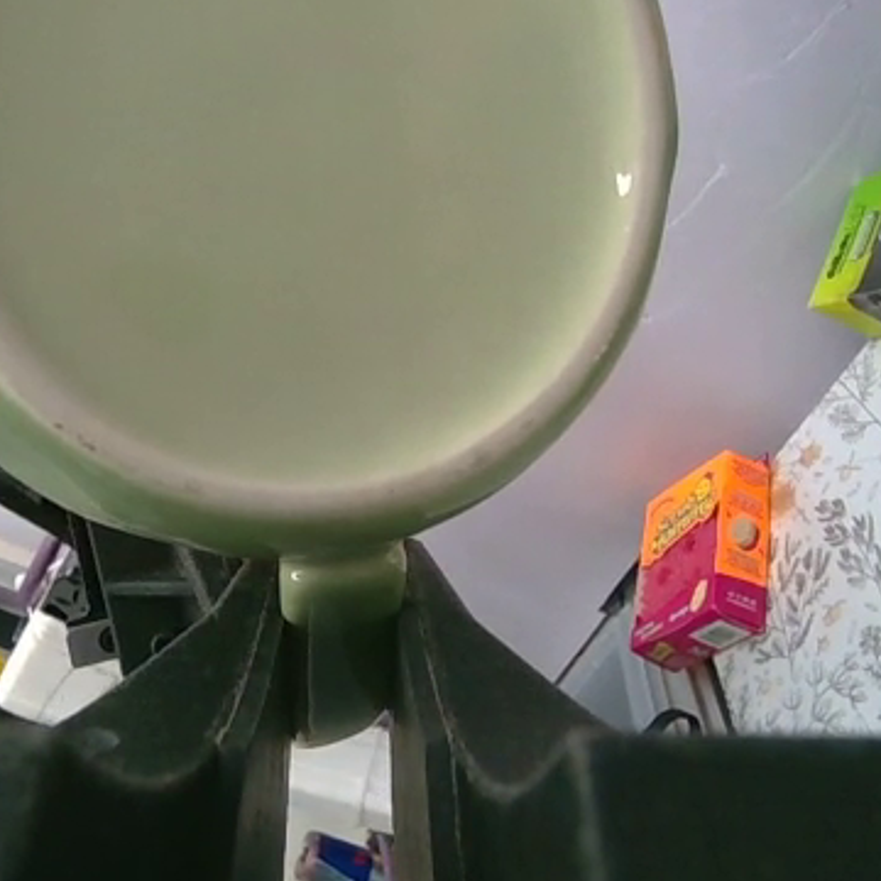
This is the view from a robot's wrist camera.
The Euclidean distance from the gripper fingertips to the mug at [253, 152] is 77 mm.
